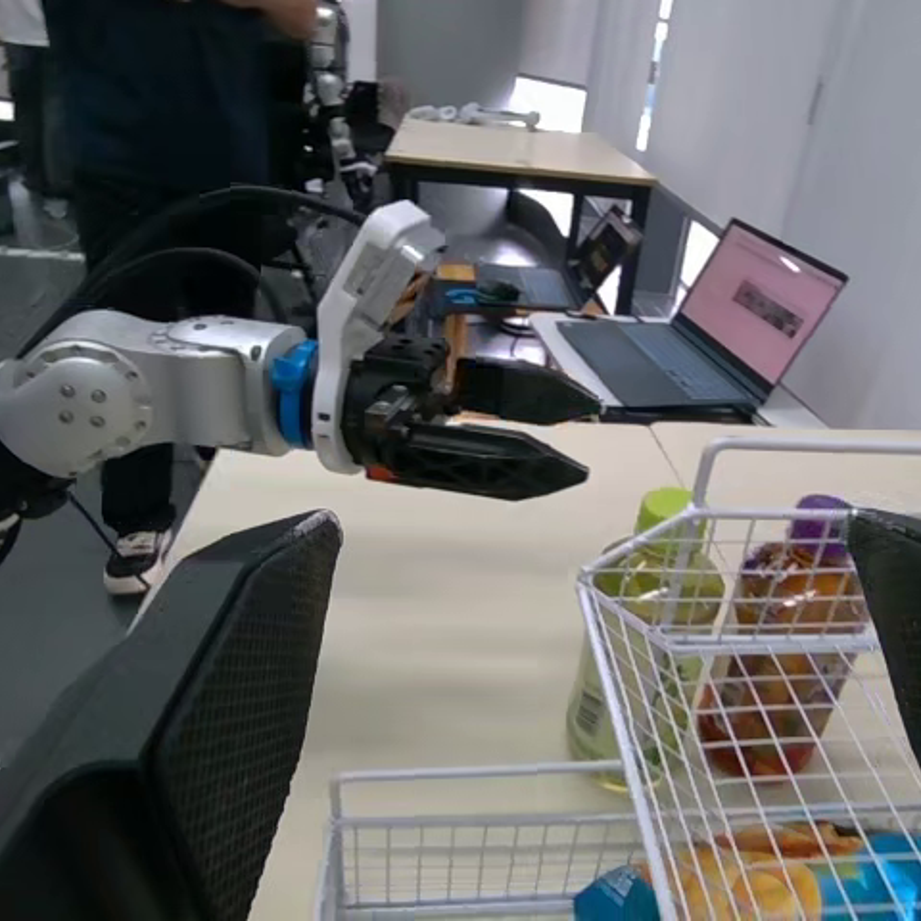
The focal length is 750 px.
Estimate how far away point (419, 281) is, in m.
0.30
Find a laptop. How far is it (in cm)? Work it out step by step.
Location: (760, 296)
Opposite edges: (615, 393), (827, 267)
Size in pixels = √((827 − 615)² + (393 − 267)²) = 247 px
Real size ≈ 35.8 cm
Depth = focal length × real size ÷ size in pixels = 750 × 35.8 ÷ 247 = 108.7 cm
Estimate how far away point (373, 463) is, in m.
0.31
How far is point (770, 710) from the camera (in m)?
0.35
